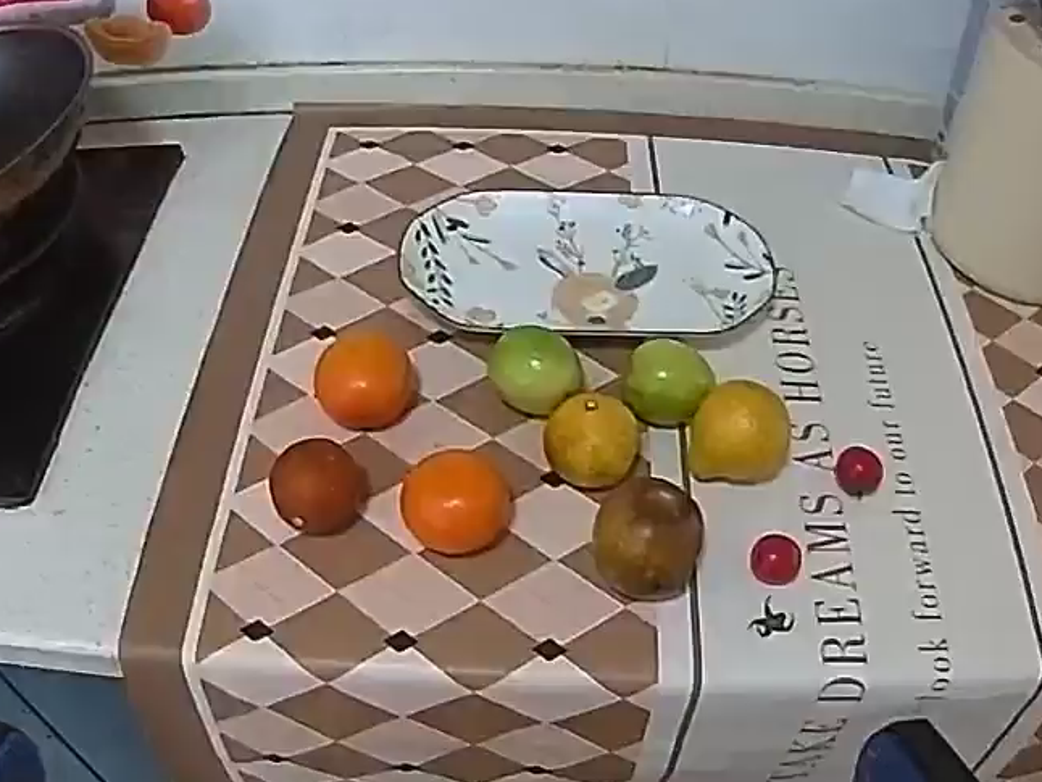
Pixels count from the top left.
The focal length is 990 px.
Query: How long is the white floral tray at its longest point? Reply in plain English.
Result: around 27.9 centimetres
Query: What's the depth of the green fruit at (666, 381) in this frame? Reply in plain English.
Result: Looks like 60.4 centimetres.
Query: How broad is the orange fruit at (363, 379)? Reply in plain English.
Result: Maybe 6.3 centimetres.
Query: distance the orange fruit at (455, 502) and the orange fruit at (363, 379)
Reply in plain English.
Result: Around 11.1 centimetres, point to point.
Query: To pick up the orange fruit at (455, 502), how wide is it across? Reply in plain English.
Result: roughly 6.4 centimetres
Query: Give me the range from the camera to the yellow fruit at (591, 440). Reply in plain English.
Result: Its depth is about 57.8 centimetres.
